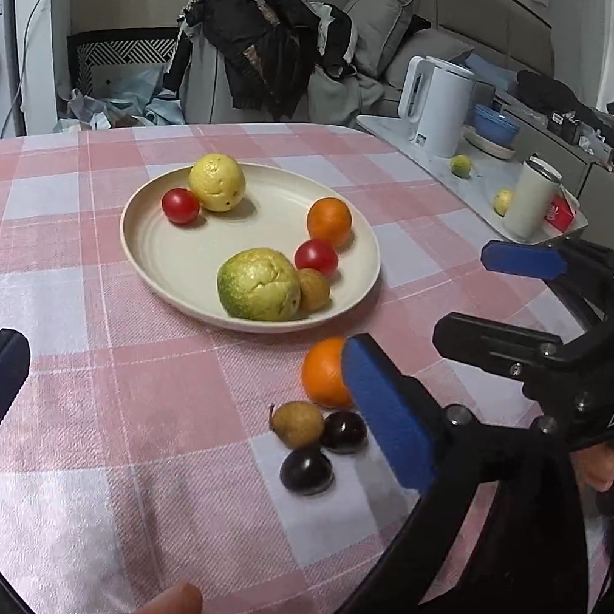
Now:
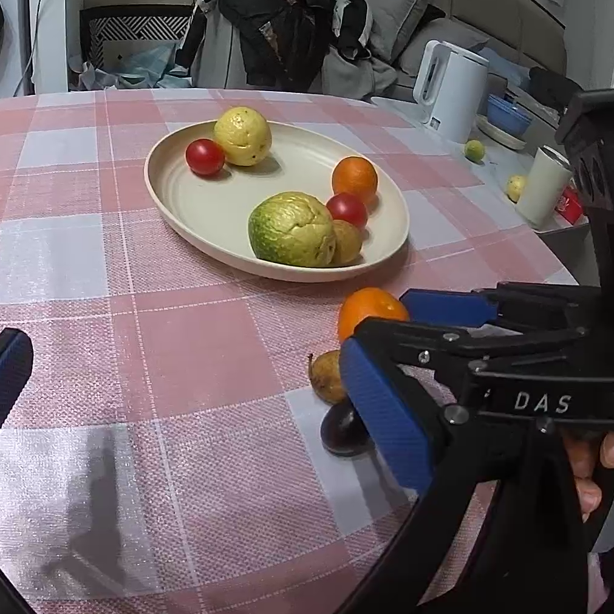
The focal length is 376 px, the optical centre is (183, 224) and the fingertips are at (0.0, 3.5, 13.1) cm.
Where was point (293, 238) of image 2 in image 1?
[256, 296]
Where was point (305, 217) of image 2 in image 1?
[268, 275]
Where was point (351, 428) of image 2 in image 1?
[308, 472]
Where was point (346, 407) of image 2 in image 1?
[304, 453]
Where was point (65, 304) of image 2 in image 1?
[49, 358]
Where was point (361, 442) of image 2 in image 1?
[316, 484]
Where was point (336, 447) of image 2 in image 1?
[293, 489]
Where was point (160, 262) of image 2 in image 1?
[136, 316]
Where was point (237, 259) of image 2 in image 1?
[205, 315]
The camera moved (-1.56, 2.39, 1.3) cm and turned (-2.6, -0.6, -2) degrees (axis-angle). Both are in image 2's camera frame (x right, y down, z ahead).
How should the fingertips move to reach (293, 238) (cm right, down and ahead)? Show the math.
Same point in image 1: (256, 296)
Lens distortion: small
Without the rotation = (256, 296) rotated by (2.6, 0.6, 2) degrees = (257, 281)
Shift in y = 281 - 238 = 43 px
Pixels from centre = 281 - 224 = 57 px
Depth = (focal length * move down - pixels from centre * move ahead) / shift = (376 * 2.39 - 57 * 1.3) / 43 = (898.64 - 74.1) / 43 = 824.54 / 43 = 19.2 cm
Right of the camera: about 5.8 cm
Down from the camera: about 0.7 cm
From the fingertips = (right, down, depth) - fingertips = (5.8, 0.7, 19.2) - (0.0, 3.5, 13.1) = (5.8, -2.8, 6.1) cm
Between the fingers? no
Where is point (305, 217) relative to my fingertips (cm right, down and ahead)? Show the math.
Same point in image 1: (268, 275)
Lens distortion: small
Without the rotation = (268, 275) rotated by (2.6, 0.6, 2) degrees = (270, 261)
Shift in y = 261 - 217 = 44 px
Pixels from centre = 261 - 224 = 37 px
Depth = (focal length * move down - pixels from centre * move ahead) / shift = (376 * 2.39 - 37 * 1.3) / 44 = (898.64 - 48.1) / 44 = 850.54 / 44 = 19.3 cm
Right of the camera: about 6.5 cm
Down from the camera: about -0.4 cm
From the fingertips = (right, down, depth) - fingertips = (6.5, -0.4, 19.3) - (0.0, 3.5, 13.1) = (6.5, -3.9, 6.2) cm
Between the fingers? no
